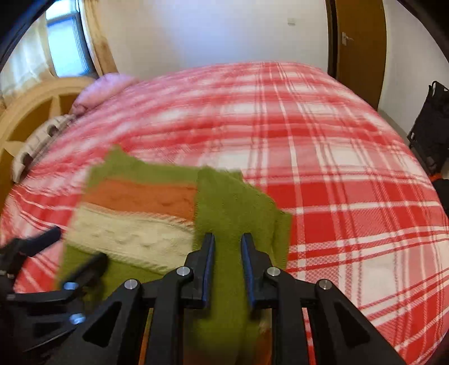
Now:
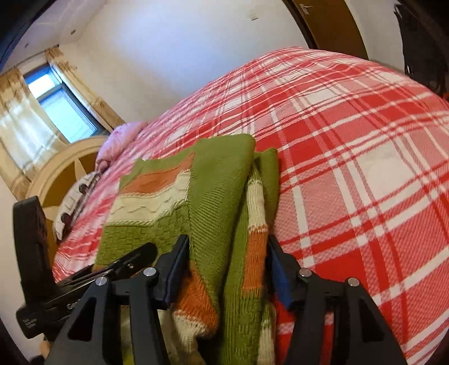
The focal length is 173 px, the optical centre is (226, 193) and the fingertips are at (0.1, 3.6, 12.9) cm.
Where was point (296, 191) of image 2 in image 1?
[301, 276]
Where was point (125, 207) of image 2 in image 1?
[87, 226]
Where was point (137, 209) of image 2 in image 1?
[102, 233]
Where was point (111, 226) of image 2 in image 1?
[69, 246]
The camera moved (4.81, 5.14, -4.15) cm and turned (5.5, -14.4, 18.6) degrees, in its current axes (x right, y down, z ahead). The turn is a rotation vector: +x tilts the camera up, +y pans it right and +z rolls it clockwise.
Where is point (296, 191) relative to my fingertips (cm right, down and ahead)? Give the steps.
Same point in image 1: (301, 276)
Lens distortion: too large to triangulate
Estimated depth ≈ 13.2 cm
Right of the camera ≈ 5.7 cm
Down from the camera ≈ -0.1 cm
Offset = (right, down, depth) - fingertips = (5.7, -0.1, 13.2) - (0.1, 3.6, 12.9) = (5.6, -3.7, 0.3) cm
Would the fingertips close on that exact spot? no
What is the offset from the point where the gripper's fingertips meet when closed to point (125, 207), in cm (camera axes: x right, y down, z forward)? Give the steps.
Same point in image 1: (87, 226)
Lens distortion: too large to triangulate
Estimated depth ≈ 18.0 cm
Right of the camera ≈ -12.0 cm
Down from the camera ≈ 1.7 cm
Offset = (right, down, depth) - fingertips = (-12.0, 1.7, 18.0) - (0.1, 3.6, 12.9) = (-12.1, -1.9, 5.1) cm
Would the fingertips close on that exact spot? no
